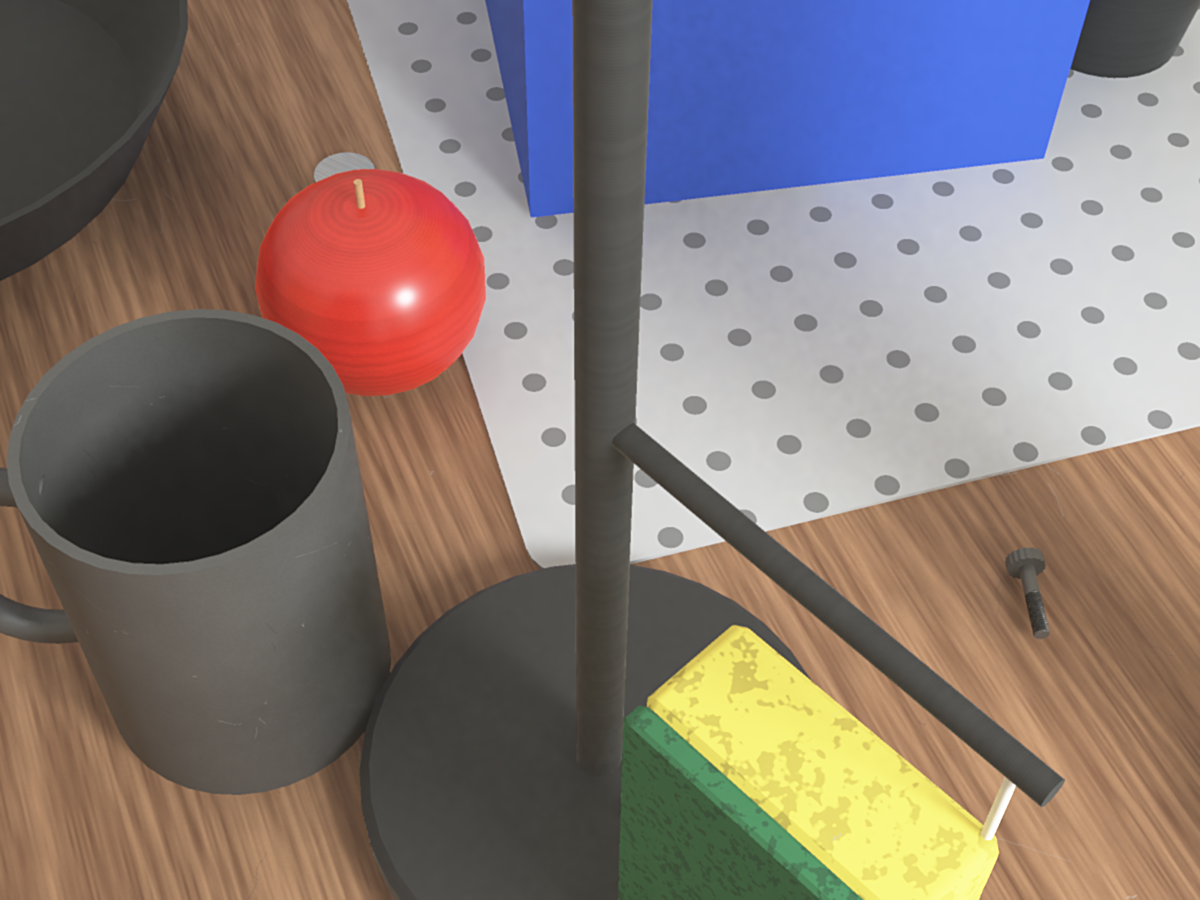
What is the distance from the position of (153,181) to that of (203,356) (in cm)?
20.8

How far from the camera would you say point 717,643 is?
0.355m

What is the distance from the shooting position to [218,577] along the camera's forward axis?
0.397m

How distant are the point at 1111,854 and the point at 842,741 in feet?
0.562

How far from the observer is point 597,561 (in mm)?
386

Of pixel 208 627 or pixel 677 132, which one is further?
pixel 677 132

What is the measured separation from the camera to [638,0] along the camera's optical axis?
10.39 inches

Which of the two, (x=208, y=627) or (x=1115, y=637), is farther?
(x=1115, y=637)

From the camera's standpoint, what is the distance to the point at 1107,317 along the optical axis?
59.6 centimetres

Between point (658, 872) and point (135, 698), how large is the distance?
0.154 meters

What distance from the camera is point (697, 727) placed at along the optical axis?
0.342 m

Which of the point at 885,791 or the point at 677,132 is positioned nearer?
the point at 885,791

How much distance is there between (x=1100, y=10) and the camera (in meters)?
0.648

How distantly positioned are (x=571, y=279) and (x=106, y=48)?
0.227 metres

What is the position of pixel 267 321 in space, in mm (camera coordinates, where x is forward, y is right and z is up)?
(440, -87, 34)

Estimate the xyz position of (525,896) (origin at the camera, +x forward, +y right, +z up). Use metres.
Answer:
(0.448, -0.020, -0.119)

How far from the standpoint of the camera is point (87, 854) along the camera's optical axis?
46.9 centimetres
